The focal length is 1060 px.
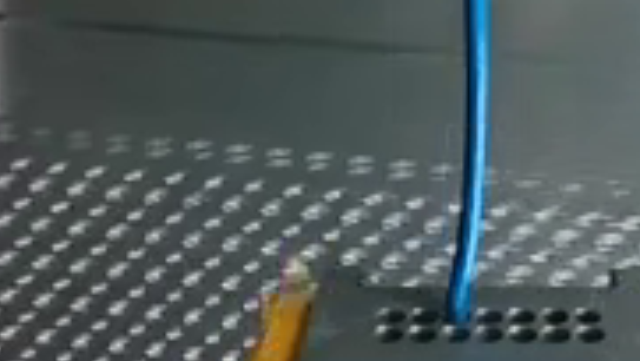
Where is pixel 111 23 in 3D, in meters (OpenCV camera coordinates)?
(-0.096, -0.074, 0.517)

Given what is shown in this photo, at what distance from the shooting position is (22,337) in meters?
0.577

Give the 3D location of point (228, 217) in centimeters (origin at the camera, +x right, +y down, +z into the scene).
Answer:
(-4.4, 1.8, 52.4)

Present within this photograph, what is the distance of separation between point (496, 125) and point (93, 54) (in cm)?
19.5

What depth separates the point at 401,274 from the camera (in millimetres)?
504

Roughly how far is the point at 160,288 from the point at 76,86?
106mm

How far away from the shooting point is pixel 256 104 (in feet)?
1.658

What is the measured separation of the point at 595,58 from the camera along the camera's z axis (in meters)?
0.451

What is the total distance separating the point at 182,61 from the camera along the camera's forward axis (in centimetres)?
51.1

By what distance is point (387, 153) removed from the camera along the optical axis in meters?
0.491

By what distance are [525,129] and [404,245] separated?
81 millimetres

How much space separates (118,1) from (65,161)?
8.5 centimetres

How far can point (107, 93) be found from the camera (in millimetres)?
527

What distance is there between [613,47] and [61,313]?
1.011ft

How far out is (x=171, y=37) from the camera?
51.0 cm

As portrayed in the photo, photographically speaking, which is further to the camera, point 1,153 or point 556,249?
point 1,153

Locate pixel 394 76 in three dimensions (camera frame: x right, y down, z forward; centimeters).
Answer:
(3.3, -4.7, 48.1)

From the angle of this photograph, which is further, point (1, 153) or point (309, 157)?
point (1, 153)

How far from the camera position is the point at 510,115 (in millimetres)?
469
